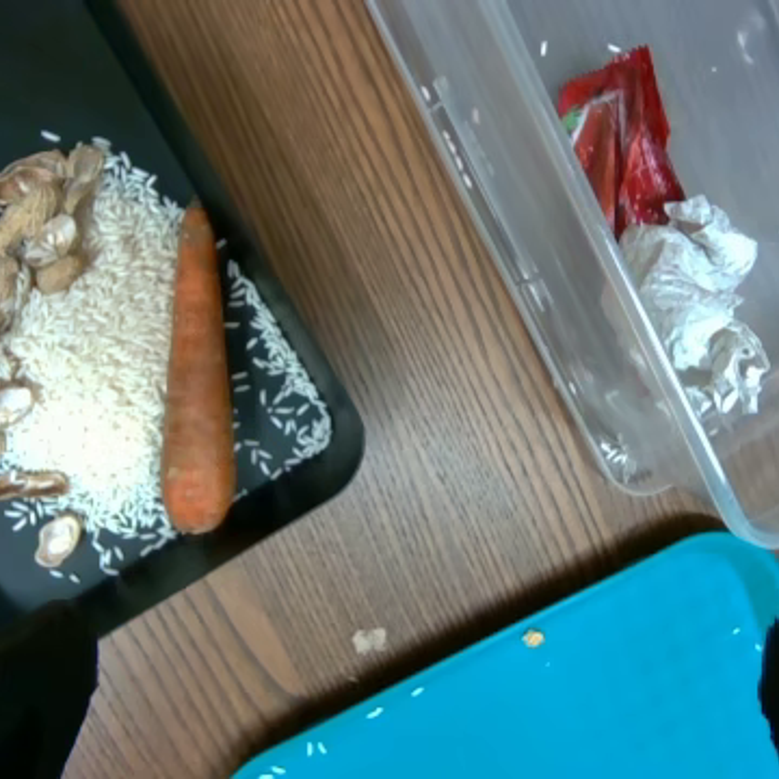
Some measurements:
What's the camera depth reading for the carrot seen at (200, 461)? Use mm.
263 millimeters
how to center the jaws on the teal tray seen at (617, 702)? left or right, up or down, how much
Use mm.
94 millimeters to the right; 224 millimeters down
Where does the red wrapper lie vertically with respect to the gripper's line of approach, according to the wrist camera? Use mm.
54 millimeters up
Please check if the fingers are aligned to the carrot within 47 millimeters. Return a boolean.
false
Tell me how much farther the gripper must advance to line up with the red wrapper. Use mm.
244 millimeters
need to line the fingers up with the red wrapper, which way, left or right?
right
The teal tray: how far in front of the fingers, along the direction the hand points? Use mm.
178 millimeters
